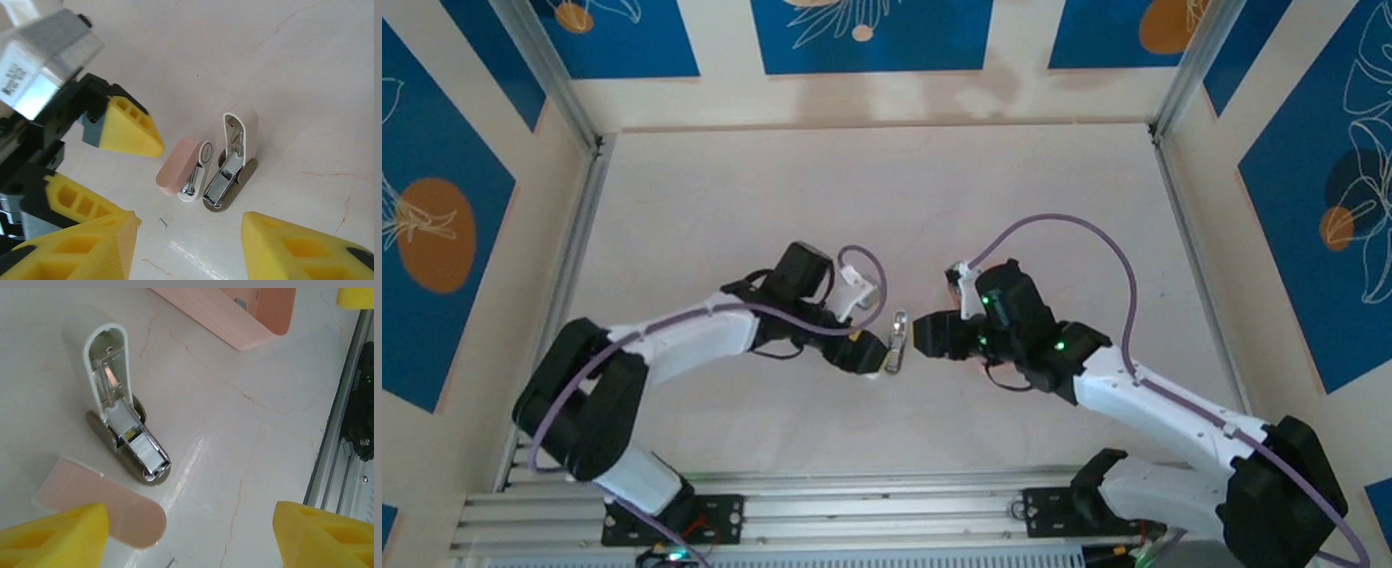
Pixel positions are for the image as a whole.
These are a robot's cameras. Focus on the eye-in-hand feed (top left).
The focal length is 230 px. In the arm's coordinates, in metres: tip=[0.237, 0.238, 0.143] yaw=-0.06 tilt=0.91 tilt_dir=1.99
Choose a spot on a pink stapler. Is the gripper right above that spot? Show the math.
Pink stapler: at (181, 166)
Where the gripper would land: (263, 218)
Gap right in the picture ≈ -0.063 m
Gap up in the picture ≈ 0.045 m
Picture right, in the arm's axes = (cos(yaw), sin(yaw)) = (cos(-0.06), sin(-0.06)) = (0.998, -0.060)
Picture up, in the arm's axes = (-sin(yaw), cos(yaw)) = (0.060, 0.998)
Move = gap right × picture right + gap up × picture up = -0.063 × (0.998, -0.060) + 0.045 × (0.060, 0.998) = (-0.060, 0.049) m
Goal = tip + move = (0.237, 0.238) + (-0.060, 0.049) = (0.177, 0.287) m
Length of the move = √((-0.060)² + 0.049²) = 0.077 m
Lined up (within 0.02 m)? 0.077 ≥ 0.02, so no
